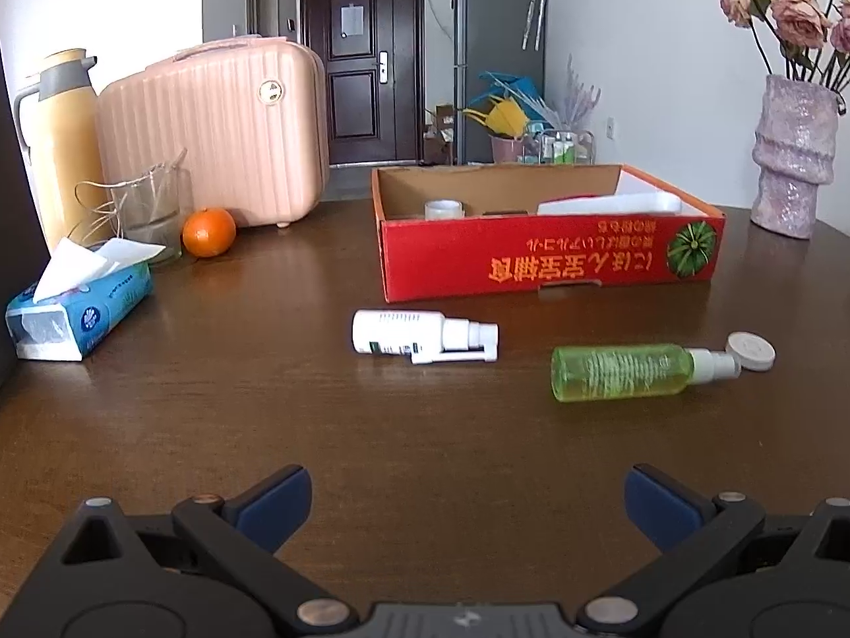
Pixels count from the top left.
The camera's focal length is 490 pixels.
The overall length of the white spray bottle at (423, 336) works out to 10 cm.
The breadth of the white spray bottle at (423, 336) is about 4 cm.
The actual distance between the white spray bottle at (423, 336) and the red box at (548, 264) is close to 15 cm.
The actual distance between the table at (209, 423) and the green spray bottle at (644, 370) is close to 27 cm.
